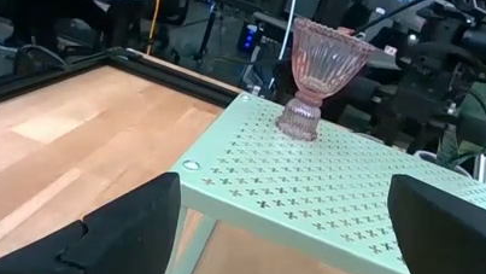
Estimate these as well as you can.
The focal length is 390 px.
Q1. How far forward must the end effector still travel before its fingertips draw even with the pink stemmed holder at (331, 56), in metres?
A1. 0.196

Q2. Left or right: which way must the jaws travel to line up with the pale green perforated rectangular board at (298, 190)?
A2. right

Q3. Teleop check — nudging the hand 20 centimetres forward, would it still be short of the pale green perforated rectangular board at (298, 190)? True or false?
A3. False.

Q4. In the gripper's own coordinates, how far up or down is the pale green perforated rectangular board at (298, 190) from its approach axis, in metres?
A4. down 0.066

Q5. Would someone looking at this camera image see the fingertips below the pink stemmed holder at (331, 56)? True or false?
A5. True.

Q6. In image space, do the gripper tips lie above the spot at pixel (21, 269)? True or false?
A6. True.

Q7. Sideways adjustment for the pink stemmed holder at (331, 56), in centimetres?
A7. right 5.2

